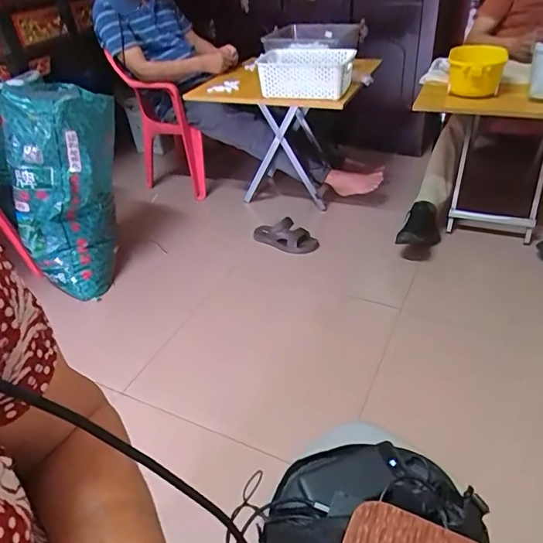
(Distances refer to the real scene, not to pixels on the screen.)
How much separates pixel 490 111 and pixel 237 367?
4.536 ft

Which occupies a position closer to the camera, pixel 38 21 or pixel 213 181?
pixel 38 21

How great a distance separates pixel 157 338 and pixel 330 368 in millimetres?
775

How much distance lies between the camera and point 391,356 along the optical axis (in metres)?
1.829

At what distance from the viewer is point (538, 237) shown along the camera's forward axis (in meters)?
1.706

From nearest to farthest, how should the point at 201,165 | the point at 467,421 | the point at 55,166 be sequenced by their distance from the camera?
the point at 55,166 → the point at 467,421 → the point at 201,165

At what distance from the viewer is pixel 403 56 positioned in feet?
6.690

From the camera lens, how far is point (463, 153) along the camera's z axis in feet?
5.723

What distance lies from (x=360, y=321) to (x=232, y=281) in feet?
1.913

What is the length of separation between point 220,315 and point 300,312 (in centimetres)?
36.5

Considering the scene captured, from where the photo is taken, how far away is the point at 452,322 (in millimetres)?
1644

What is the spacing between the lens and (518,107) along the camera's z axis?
1.387m

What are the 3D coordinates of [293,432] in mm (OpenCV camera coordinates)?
(96, 701, 2001)

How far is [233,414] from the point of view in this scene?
2045 millimetres

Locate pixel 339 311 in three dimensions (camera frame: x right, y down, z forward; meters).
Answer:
(0.281, 0.163, 1.887)

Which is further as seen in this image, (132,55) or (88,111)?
(132,55)

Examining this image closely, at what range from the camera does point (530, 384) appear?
1.488 meters

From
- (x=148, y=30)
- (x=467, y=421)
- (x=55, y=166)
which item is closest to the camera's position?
(x=55, y=166)

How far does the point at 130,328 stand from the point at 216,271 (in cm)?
47.4

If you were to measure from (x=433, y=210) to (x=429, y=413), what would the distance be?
756 mm

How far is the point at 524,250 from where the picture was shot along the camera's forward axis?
1692mm

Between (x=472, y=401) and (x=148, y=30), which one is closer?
(x=472, y=401)

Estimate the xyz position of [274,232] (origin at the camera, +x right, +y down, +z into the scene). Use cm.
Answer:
(1.3, -14.5, 170.8)
